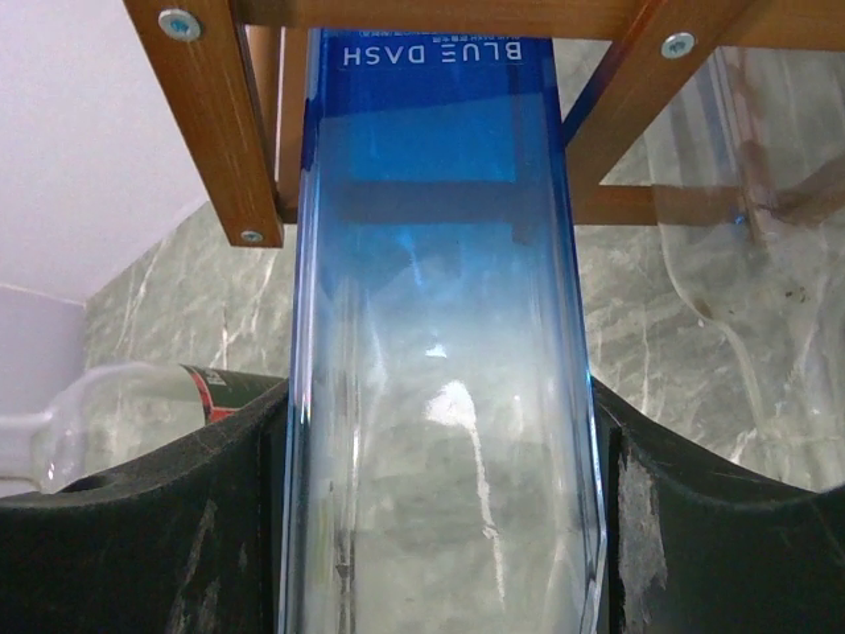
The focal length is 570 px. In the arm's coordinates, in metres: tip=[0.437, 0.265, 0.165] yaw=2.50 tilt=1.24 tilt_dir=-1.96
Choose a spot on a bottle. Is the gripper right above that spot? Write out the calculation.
Bottle: at (135, 403)
Going straight down, the gripper lands at: (455, 386)
Offset right in the image ≈ -0.199 m
Offset up in the image ≈ 0.011 m (as if seen from straight overhead; perspective puts the point's pixel below the landing spot)
Image right, in the arm's axes = (cos(yaw), sin(yaw)) = (cos(2.50), sin(2.50)) = (-0.801, 0.598)
Image up, in the arm's axes = (-sin(yaw), cos(yaw)) = (-0.598, -0.801)
Move = offset right * image right + offset up * image up = -0.199 * (-0.801, 0.598) + 0.011 * (-0.598, -0.801) = (0.153, -0.128) m
Goal = tip + move = (0.437, 0.265) + (0.153, -0.128) = (0.590, 0.137) m
Distance to move = sqrt(0.153^2 + (-0.128)^2) = 0.199 m
Lined up (within 0.02 m)? 0.199 >= 0.02, so no
